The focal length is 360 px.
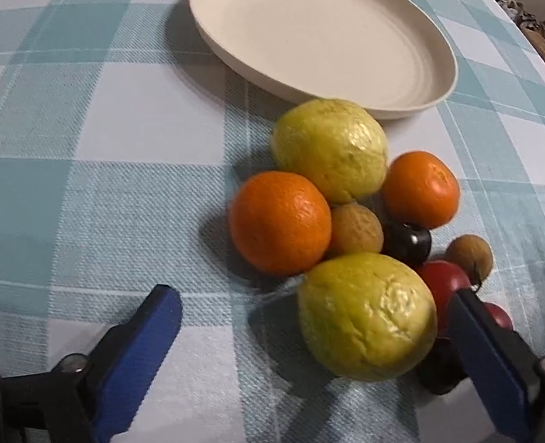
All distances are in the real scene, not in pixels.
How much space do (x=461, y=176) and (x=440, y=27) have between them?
20.5cm

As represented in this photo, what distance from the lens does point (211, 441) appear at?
0.118m

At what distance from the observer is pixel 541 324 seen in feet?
0.549

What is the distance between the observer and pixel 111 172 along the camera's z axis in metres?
0.161

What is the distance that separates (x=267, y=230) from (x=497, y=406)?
9.4 centimetres

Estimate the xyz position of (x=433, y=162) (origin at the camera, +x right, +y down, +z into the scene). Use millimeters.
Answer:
(80, -29, 164)

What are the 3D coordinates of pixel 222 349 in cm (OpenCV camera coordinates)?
(-2.1, 5.1, 13.6)

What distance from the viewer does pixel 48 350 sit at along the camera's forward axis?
11.9cm

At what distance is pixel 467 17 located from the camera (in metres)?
0.342

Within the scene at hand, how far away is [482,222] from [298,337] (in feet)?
0.440

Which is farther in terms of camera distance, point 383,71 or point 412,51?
point 412,51

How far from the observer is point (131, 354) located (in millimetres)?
79

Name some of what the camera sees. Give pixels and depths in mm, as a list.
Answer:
- empty cream plate [323,23]: 245 mm

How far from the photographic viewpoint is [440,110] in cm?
23.3

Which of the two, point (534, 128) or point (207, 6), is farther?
point (534, 128)

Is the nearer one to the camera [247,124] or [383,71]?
[247,124]

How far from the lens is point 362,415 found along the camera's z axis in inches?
5.21
